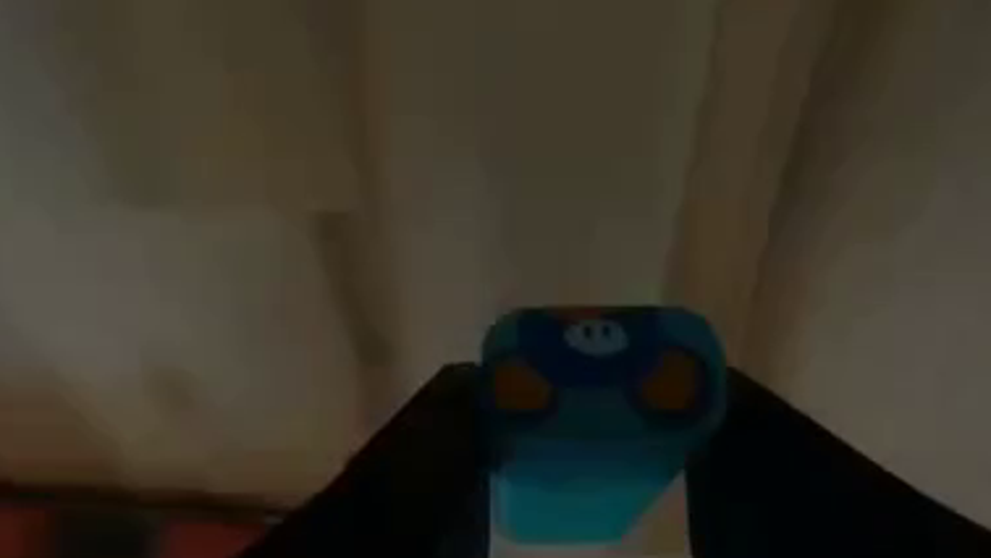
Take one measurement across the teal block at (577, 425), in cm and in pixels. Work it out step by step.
Real span ~ 2.2 cm
Opposite edges: (494, 425), (717, 425)
Apparent span = 717 - 494 = 223 px
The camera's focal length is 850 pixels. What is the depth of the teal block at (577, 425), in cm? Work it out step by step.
Distance from the camera = focal length * real span / apparent span = 850 * 2.2 / 223 = 8.4 cm
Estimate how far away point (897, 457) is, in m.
0.176
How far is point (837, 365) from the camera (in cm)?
15.0
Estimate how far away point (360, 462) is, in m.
0.076
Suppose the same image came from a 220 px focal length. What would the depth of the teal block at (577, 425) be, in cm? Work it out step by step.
Distance from the camera = focal length * real span / apparent span = 220 * 2.2 / 223 = 2.2 cm
